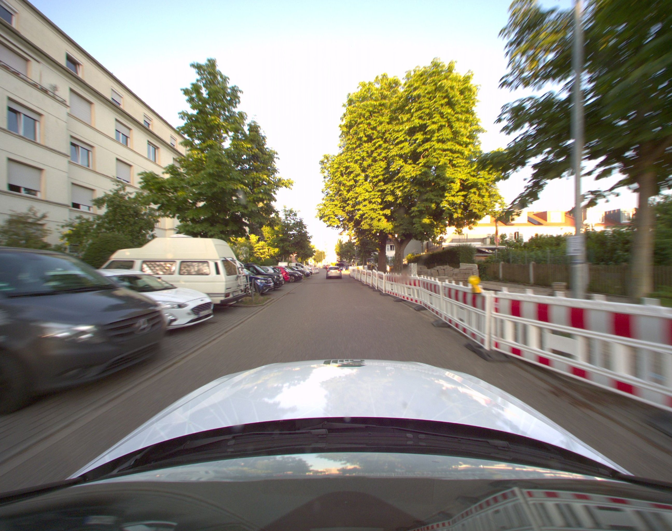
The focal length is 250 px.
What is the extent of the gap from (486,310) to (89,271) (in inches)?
269

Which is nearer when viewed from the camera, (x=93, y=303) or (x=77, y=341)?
(x=77, y=341)

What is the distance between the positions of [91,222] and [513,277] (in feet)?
80.8

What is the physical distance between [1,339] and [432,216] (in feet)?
71.8

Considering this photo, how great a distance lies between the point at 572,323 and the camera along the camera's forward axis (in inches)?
123

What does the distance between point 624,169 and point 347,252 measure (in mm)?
52613

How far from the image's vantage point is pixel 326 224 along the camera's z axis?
20.4m

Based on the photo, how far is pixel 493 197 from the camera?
1547cm

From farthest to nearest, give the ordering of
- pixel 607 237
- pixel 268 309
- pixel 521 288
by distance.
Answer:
pixel 607 237, pixel 521 288, pixel 268 309

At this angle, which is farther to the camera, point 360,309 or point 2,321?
point 360,309

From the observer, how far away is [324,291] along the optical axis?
47.1 ft

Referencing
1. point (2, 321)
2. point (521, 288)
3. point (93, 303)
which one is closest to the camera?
point (2, 321)

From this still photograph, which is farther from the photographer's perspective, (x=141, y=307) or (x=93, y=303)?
(x=141, y=307)

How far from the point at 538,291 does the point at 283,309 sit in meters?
10.8

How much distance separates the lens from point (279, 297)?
12.3 metres

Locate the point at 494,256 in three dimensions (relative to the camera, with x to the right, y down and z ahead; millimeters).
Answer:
(9961, -475, 16310)

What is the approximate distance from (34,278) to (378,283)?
13178mm

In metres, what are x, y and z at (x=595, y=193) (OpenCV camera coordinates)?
(5.15, -1.42, 5.09)

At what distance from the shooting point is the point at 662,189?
17.4 ft

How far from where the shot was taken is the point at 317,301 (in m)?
10.4

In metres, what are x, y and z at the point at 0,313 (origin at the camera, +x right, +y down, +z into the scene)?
(-3.72, 0.54, 2.75)

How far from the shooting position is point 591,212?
109ft

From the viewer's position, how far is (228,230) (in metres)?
11.1
